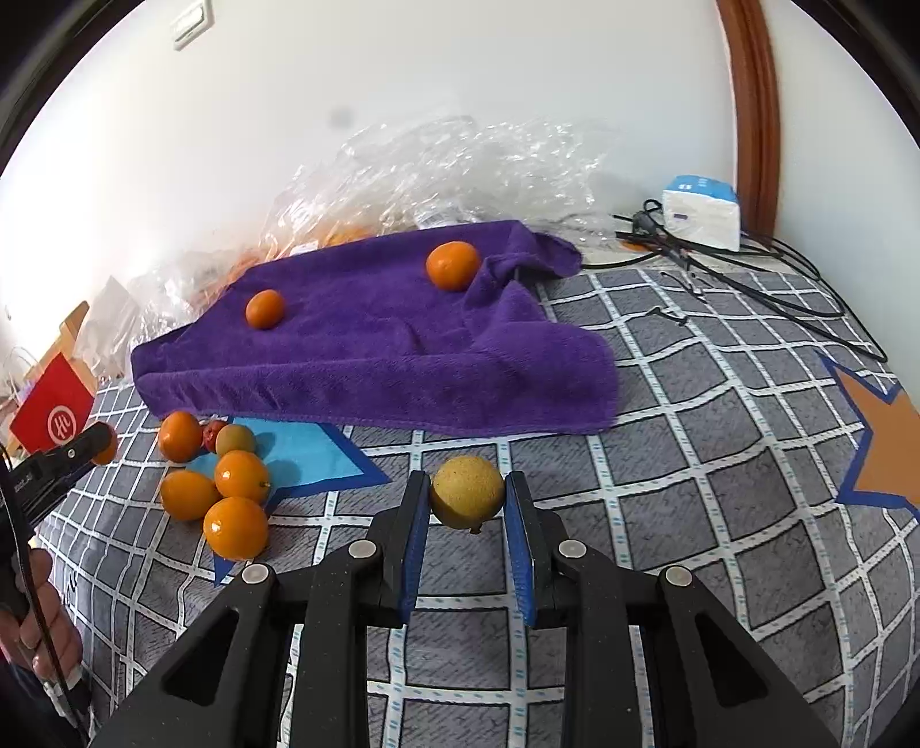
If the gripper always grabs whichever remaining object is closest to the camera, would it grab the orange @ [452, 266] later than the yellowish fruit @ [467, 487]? yes
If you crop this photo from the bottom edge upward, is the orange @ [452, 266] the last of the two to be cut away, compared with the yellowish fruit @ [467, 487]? yes
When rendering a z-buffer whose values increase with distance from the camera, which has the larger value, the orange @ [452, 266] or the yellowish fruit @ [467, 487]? the orange
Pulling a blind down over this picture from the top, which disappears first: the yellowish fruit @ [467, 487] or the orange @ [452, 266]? the orange
